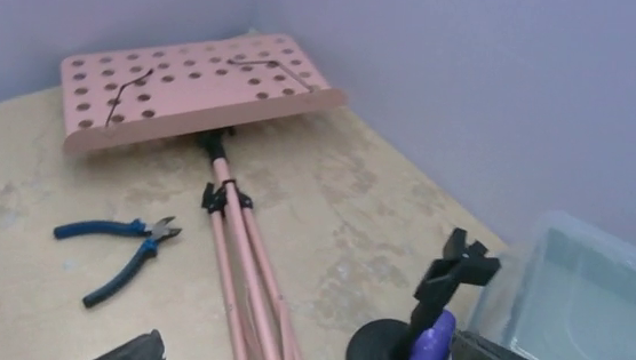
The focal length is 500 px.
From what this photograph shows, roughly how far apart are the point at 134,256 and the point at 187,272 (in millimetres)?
66

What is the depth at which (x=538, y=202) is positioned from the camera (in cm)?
67.2

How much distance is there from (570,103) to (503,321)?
318 millimetres

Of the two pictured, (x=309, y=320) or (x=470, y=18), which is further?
(x=470, y=18)

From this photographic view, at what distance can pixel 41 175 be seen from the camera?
2.231ft

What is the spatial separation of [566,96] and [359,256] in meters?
0.32

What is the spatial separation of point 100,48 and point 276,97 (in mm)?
341

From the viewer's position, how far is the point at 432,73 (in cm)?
73.8

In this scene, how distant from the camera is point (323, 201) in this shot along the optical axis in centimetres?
73.3

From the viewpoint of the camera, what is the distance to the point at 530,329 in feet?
1.28

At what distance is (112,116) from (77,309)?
26.4cm

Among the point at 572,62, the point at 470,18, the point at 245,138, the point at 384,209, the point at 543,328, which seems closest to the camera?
the point at 543,328

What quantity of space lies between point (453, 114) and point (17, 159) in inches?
24.51

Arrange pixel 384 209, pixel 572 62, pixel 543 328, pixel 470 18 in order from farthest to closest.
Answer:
pixel 384 209 → pixel 470 18 → pixel 572 62 → pixel 543 328

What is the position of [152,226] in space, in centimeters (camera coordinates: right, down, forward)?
(-21.6, 6.2, 64.3)

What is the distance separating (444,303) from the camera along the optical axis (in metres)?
0.45

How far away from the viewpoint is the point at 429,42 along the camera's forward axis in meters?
0.72

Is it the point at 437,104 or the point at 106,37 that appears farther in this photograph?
the point at 106,37

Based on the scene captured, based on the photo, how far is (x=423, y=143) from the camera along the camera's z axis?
31.27 inches

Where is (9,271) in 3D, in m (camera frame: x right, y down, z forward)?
(-0.364, 0.108, 0.572)

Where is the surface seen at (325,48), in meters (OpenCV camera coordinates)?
(0.013, -0.230, 0.896)

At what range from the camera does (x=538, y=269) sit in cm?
44.1

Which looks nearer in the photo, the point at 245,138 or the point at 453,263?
the point at 453,263
